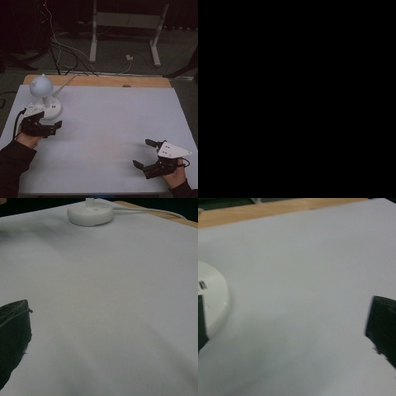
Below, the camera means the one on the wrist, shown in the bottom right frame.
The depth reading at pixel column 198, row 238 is 27.2 centimetres.
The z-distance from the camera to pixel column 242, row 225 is 32.3 centimetres.
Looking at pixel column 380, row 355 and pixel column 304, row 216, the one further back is pixel column 304, row 216.
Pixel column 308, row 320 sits 22.9 centimetres from the camera.
